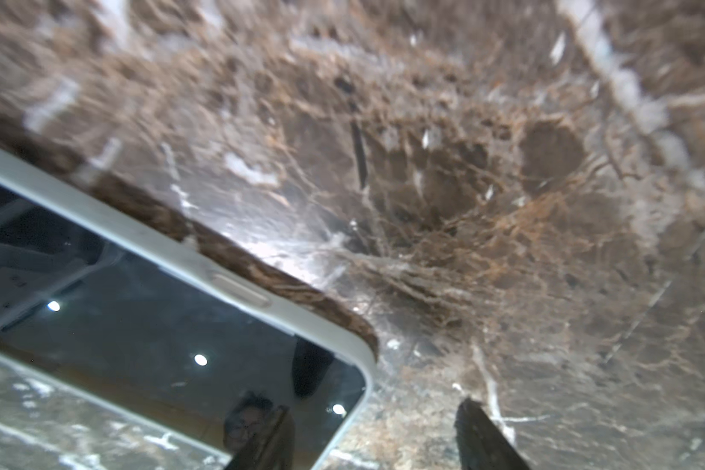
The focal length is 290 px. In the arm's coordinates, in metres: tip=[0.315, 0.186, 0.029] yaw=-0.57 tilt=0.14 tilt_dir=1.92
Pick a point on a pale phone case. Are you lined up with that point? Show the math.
Pale phone case: pixel (152, 249)
Spot straight below the gripper: (377, 384)
Offset right in the picture ~ -0.065 m
Offset up in the picture ~ 0.051 m
Picture right, in the arm's axes = (cos(yaw), sin(yaw)) = (cos(-0.57), sin(-0.57)) = (0.842, -0.540)
Picture up, in the arm's axes = (-sin(yaw), cos(yaw)) = (0.540, 0.842)
Move = offset right * picture right + offset up * picture up = -0.065 * (0.842, -0.540) + 0.051 * (0.540, 0.842) = (-0.027, 0.078) m
Target = tip + move = (0.315, 0.186) + (-0.027, 0.078) = (0.288, 0.264) m
Distance to move = sqrt((-0.027)**2 + 0.078**2) = 0.083 m
Lined up (within 0.02 m)? 0.083 >= 0.02, so no
